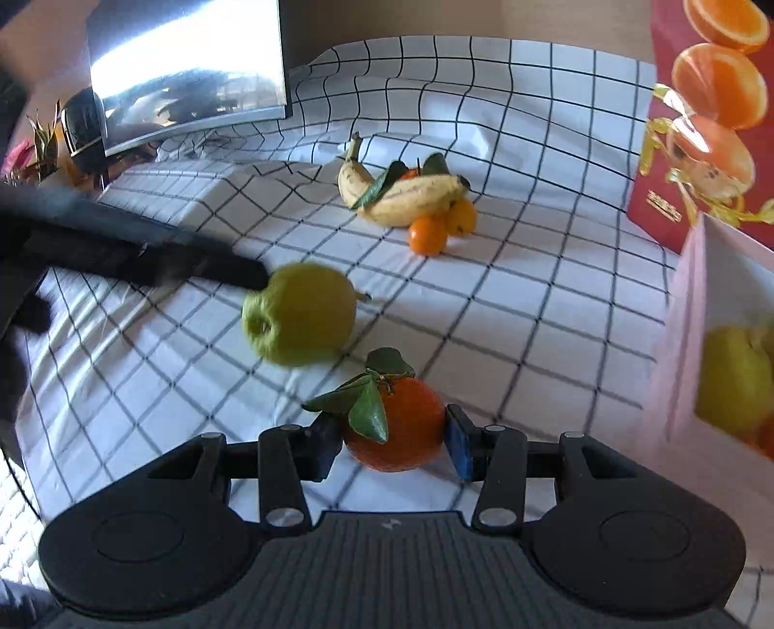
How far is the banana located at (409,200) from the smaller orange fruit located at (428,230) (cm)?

about 2.8 centimetres

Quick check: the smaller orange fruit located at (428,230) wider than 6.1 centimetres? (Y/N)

N

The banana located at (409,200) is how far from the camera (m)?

about 0.260 metres

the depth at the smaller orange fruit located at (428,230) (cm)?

about 25.9 centimetres

